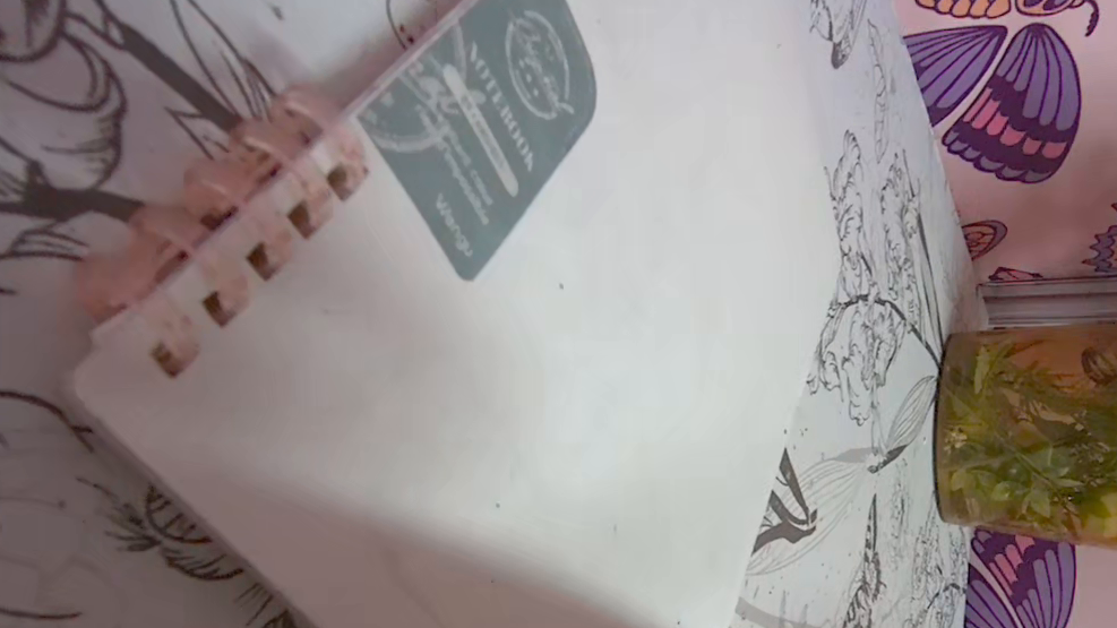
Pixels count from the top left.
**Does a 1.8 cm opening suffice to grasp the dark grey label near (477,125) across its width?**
nope

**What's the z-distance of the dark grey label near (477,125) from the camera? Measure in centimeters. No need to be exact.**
14 cm

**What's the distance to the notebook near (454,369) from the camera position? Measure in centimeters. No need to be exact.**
14 cm

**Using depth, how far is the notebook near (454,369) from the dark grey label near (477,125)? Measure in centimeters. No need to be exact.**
4 cm

